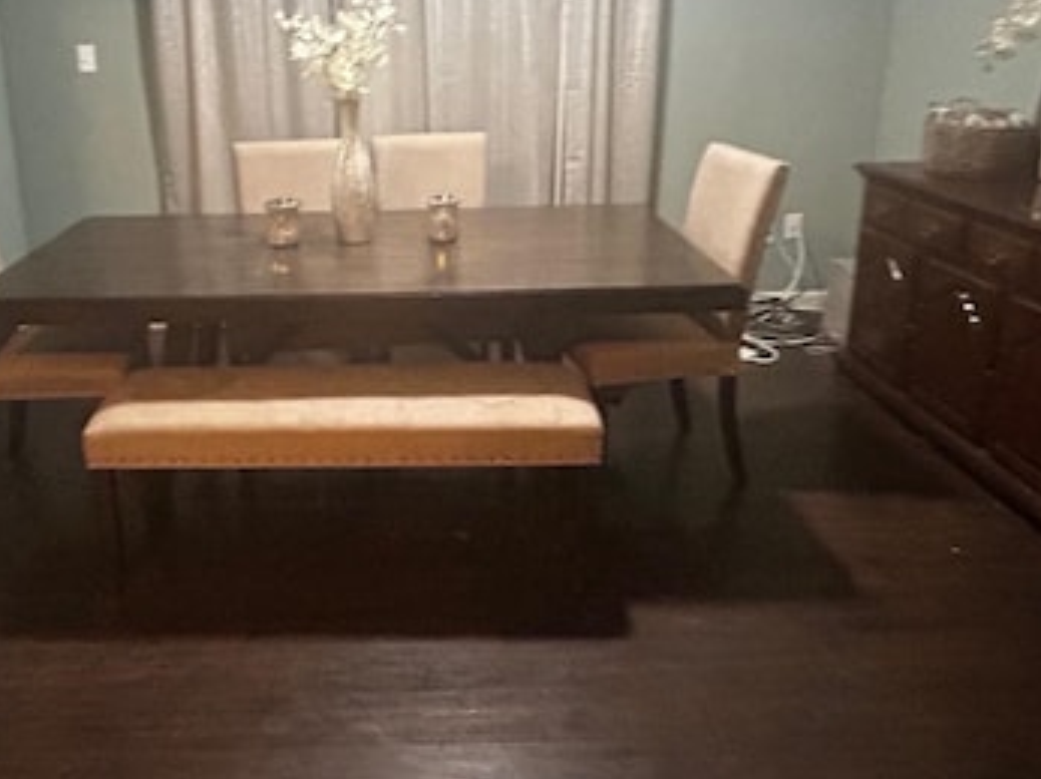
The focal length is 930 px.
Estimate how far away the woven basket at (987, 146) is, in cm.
280.3
